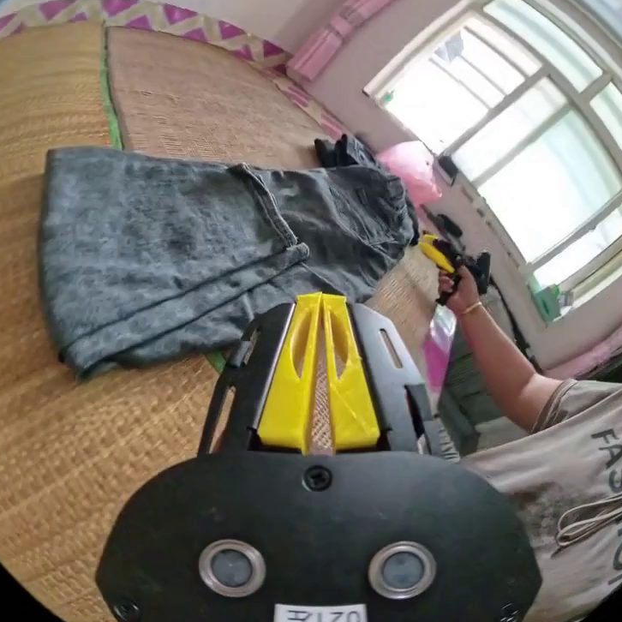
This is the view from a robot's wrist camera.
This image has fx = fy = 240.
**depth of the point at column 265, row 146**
17.5 inches

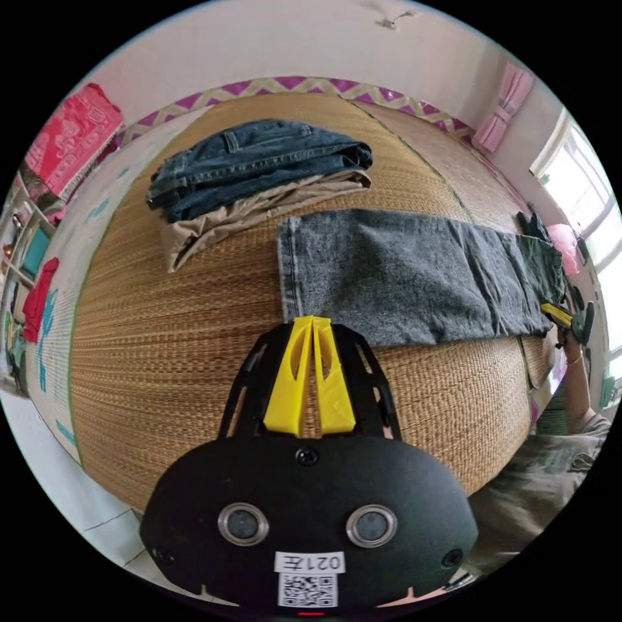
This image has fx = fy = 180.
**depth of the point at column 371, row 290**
7.6 inches

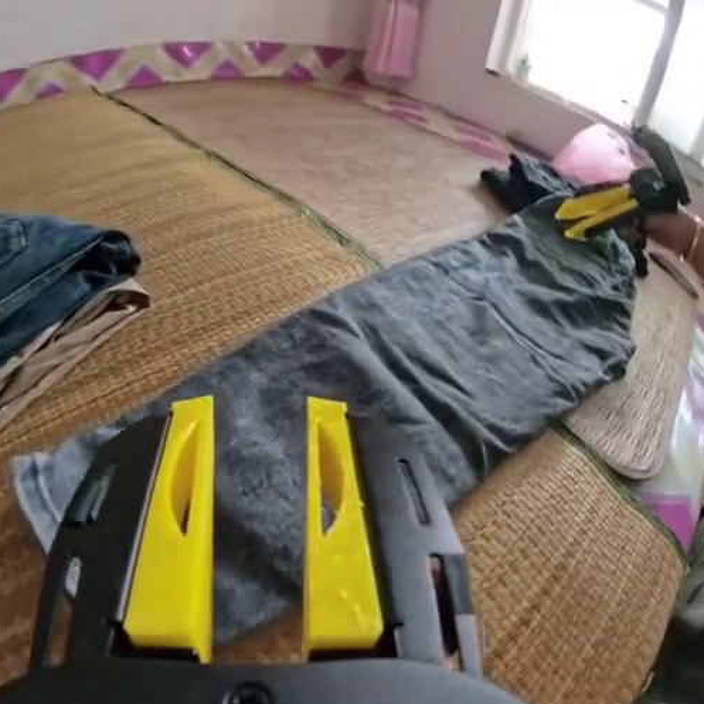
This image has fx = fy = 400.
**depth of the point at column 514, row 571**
10.1 inches

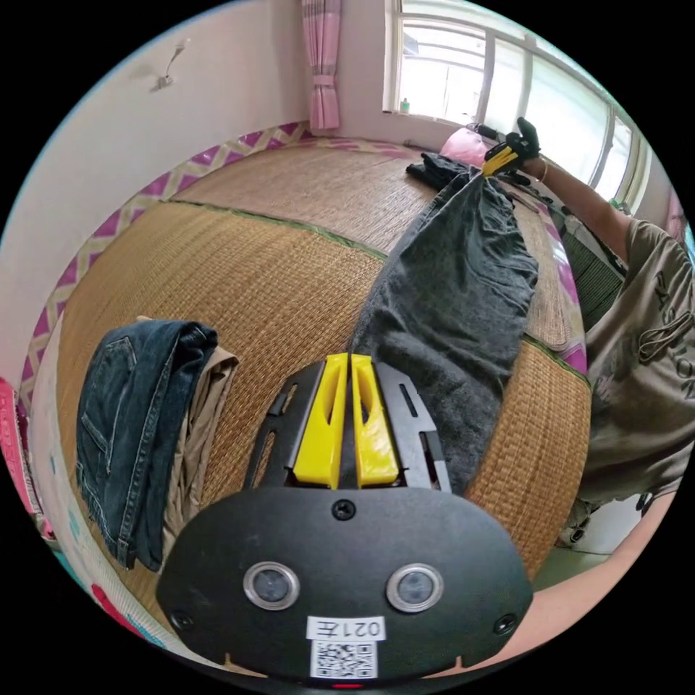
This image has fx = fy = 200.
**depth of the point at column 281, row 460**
2.5 inches

